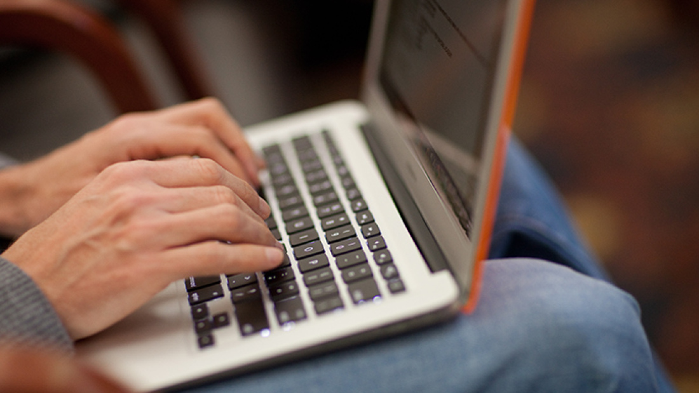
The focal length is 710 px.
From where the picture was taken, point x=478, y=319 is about 37.2 cm away.
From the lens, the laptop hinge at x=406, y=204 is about 43.9 cm away.
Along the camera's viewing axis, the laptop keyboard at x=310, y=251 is 41.1 cm out.
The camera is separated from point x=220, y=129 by 47.8 cm.
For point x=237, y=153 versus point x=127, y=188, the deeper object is point x=237, y=153.
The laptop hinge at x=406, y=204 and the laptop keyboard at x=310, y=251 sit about 7.0 cm from each other.
